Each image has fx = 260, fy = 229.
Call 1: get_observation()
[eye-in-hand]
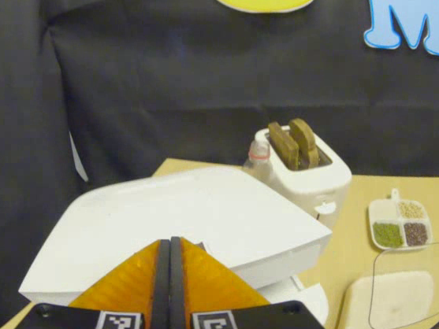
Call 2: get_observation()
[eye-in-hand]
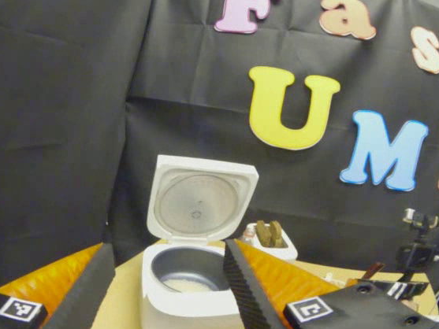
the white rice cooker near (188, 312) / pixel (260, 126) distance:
79 centimetres.
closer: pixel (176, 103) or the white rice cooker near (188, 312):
The white rice cooker near (188, 312).
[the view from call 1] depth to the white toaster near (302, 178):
42 centimetres.
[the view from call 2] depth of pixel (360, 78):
85 centimetres.
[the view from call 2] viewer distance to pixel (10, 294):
7 centimetres.
